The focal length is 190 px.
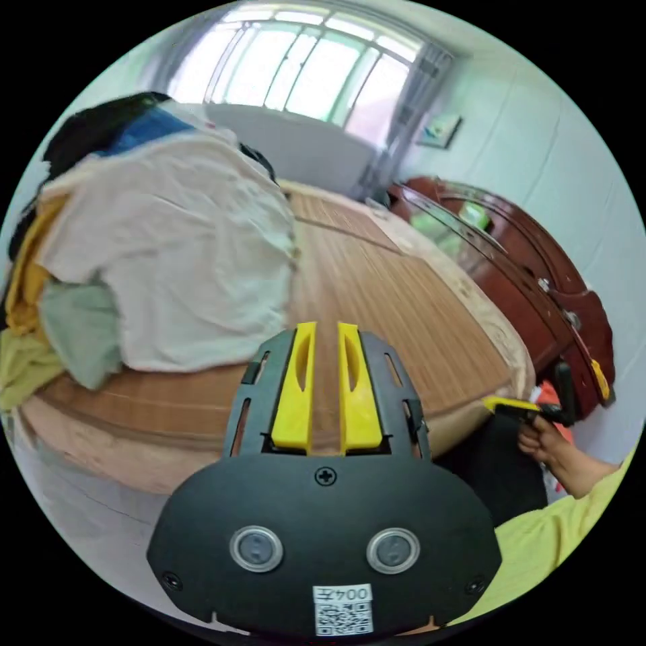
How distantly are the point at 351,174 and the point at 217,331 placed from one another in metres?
2.767

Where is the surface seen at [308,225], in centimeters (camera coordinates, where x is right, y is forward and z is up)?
(-8.4, 81.1, 48.7)

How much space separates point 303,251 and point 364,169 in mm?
2425

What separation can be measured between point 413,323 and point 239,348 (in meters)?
0.489

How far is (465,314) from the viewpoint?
793 mm

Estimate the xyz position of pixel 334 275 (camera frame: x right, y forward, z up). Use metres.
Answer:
(0.024, 0.574, 0.166)

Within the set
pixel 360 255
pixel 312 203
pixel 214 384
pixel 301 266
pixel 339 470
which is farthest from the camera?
pixel 312 203

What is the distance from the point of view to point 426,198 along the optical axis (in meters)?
1.408

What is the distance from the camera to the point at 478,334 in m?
0.706

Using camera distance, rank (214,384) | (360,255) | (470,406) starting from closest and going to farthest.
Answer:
1. (214,384)
2. (470,406)
3. (360,255)

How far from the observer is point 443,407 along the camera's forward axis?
0.371 metres

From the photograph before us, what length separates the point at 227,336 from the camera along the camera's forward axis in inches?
11.93

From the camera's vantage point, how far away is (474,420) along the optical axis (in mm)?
363

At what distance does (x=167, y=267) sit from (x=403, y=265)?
0.936m

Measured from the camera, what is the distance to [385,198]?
204.7cm

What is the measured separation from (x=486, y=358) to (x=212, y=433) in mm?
889

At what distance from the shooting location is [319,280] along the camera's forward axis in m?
0.527

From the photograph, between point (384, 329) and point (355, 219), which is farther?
point (355, 219)

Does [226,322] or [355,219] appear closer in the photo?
[226,322]

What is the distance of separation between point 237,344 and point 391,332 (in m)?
0.371

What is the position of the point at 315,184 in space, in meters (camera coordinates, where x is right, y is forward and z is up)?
(-0.145, 2.051, 1.889)

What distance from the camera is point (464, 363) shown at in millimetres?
518
